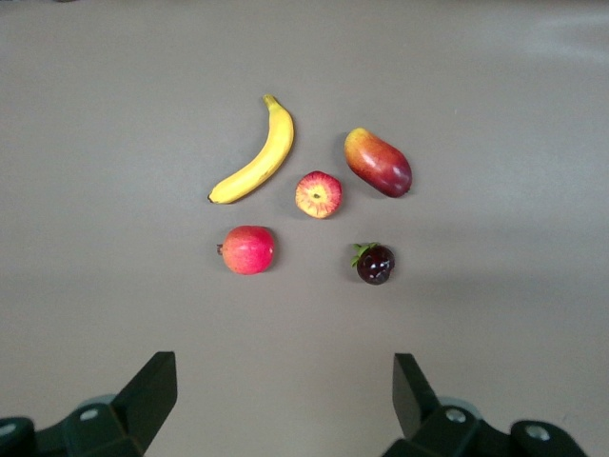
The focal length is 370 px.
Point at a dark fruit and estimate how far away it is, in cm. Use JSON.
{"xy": [375, 259], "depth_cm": 55.0}
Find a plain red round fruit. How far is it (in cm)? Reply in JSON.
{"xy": [245, 249], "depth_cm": 54.5}
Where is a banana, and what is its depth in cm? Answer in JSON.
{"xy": [233, 188], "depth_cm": 57.1}
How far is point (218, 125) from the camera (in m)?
0.598
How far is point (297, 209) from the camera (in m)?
0.601
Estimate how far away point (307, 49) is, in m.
0.578
